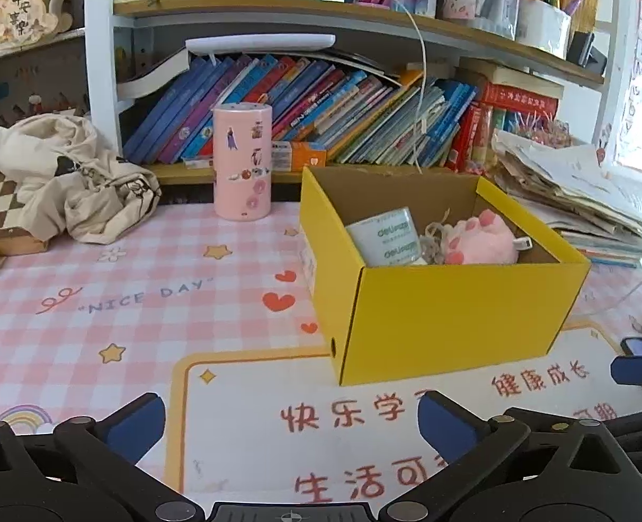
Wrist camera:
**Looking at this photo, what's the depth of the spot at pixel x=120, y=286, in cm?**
The spot at pixel x=120, y=286 sits about 41.1 cm away.

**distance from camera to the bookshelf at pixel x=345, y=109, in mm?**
The camera is 671 mm from the bookshelf at pixel x=345, y=109.

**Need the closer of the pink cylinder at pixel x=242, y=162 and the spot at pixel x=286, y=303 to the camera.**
The spot at pixel x=286, y=303 is closer to the camera.

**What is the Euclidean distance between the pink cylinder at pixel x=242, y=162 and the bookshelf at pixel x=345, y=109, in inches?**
I'd say 9.9 in.

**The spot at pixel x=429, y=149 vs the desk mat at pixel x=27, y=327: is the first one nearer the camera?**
no

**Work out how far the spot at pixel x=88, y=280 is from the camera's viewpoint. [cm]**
Somewhere near 41.4 cm.

